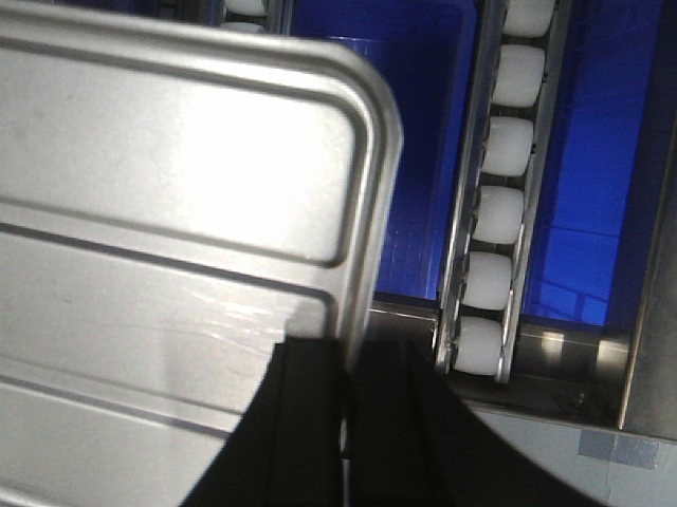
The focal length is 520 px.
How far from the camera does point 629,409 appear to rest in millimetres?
248

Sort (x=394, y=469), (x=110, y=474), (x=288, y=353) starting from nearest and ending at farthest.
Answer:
(x=394, y=469) < (x=288, y=353) < (x=110, y=474)

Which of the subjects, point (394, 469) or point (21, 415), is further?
point (21, 415)

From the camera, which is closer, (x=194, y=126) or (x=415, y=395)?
(x=415, y=395)

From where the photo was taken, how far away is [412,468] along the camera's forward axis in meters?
0.075

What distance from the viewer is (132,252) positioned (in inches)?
4.83

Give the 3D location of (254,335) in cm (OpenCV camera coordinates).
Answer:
(-2.0, 2.4, 12.2)

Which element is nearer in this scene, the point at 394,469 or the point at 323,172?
the point at 394,469

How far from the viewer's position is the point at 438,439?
0.075 m

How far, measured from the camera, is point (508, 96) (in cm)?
26.9

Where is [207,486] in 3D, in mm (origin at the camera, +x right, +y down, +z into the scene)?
(-17, 33, 68)

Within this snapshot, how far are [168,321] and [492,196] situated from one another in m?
0.202

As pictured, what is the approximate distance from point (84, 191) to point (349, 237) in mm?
63

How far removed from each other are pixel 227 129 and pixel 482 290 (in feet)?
0.656

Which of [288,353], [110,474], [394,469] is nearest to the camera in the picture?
[394,469]

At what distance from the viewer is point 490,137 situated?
0.272 m

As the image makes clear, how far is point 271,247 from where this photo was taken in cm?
11.8

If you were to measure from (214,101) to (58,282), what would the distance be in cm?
5.9

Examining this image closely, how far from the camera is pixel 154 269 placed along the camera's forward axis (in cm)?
12.3

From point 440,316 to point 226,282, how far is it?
187 mm

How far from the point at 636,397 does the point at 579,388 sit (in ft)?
0.114

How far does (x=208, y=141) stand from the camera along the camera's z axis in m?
0.119

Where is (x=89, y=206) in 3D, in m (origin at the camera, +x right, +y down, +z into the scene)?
(-0.058, -0.007, 0.123)
